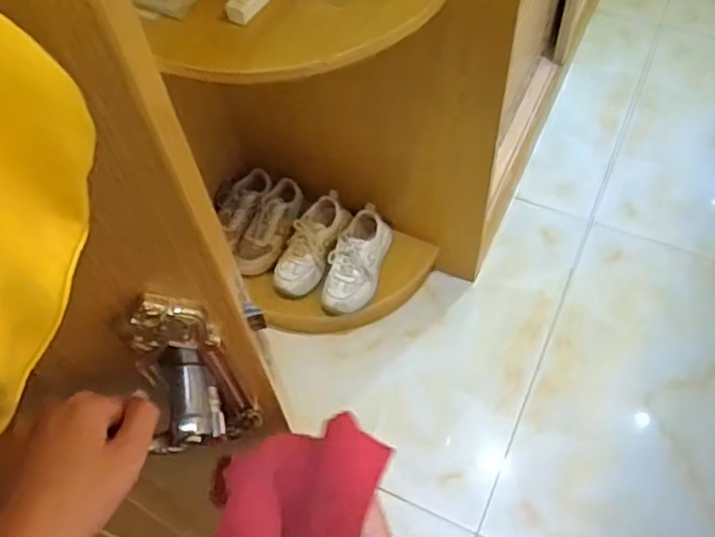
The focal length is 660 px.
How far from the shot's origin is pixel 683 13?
1.768 metres

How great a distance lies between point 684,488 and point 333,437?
1042 millimetres

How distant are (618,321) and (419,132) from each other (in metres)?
0.600

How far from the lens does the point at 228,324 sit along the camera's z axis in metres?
0.371

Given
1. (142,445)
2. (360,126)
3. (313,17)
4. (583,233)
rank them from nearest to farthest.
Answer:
(142,445) < (313,17) < (360,126) < (583,233)

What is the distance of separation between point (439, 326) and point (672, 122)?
80.0cm

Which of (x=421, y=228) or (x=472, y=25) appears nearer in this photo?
(x=472, y=25)

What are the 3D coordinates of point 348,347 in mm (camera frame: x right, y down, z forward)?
(-20, 168, 1405)

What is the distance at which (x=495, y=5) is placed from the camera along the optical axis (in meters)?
0.896

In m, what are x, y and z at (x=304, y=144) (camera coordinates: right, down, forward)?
(-0.108, -0.252, 1.335)

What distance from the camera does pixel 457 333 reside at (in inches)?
55.52

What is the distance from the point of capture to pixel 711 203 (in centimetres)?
150.5

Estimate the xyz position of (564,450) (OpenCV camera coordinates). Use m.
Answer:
(0.410, 0.361, 1.304)

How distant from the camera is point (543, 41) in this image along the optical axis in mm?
1546

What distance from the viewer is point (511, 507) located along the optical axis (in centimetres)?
125.6

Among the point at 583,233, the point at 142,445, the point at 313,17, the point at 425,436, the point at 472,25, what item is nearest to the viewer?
the point at 142,445

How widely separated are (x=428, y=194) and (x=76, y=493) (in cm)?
102.5

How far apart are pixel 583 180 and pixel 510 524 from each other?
0.806m

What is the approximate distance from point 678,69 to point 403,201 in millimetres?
912

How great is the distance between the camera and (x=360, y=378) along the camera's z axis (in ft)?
4.557

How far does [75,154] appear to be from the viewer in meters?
0.194

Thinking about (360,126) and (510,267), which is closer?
(360,126)

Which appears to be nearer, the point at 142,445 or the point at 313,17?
the point at 142,445
